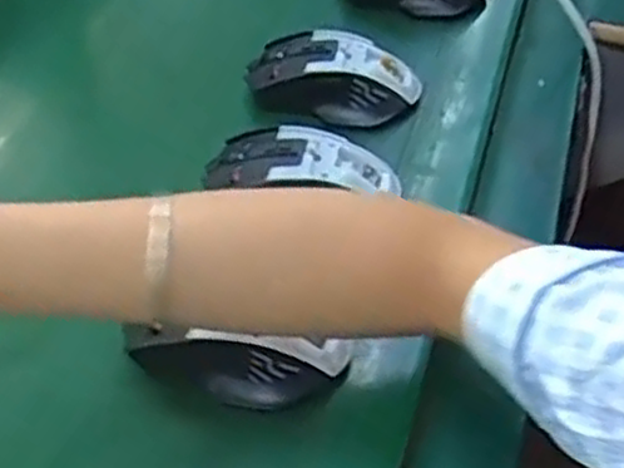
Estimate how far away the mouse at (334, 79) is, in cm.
61.5
